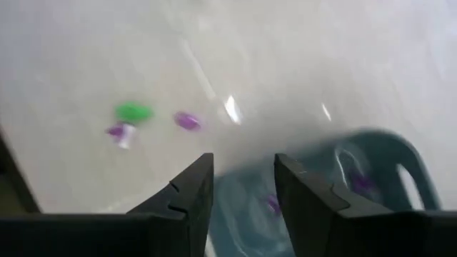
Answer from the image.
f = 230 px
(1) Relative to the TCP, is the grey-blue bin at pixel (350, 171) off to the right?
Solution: Yes
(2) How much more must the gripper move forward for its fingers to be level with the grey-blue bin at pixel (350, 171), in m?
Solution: Roughly 0.072 meters.
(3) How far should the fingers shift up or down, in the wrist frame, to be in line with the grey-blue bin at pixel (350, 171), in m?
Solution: Nudge it 0.047 meters down.
